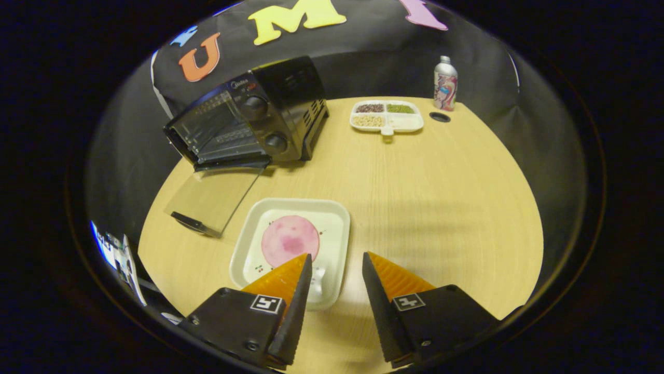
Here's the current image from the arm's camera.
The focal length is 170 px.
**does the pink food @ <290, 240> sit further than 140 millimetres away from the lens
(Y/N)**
Y

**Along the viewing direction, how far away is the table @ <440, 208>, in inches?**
7.1

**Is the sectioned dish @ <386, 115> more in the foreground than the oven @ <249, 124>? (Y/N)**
N

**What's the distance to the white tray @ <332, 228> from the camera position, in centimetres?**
19.8

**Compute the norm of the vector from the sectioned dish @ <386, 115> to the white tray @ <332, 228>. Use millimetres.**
289

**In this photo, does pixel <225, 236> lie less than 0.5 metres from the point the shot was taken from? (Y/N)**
Y

